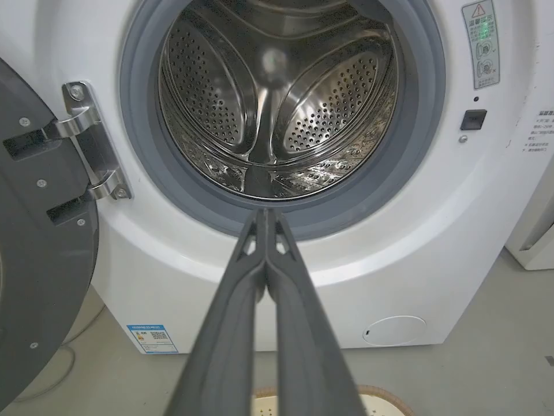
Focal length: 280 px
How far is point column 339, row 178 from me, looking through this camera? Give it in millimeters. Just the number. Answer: 434
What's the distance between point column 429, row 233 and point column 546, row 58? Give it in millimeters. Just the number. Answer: 222
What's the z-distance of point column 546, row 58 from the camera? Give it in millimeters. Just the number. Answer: 248
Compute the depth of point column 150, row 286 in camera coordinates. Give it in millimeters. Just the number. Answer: 434
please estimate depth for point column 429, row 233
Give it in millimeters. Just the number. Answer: 382
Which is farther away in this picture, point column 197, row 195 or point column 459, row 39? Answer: point column 197, row 195
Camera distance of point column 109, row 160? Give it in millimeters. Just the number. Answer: 322
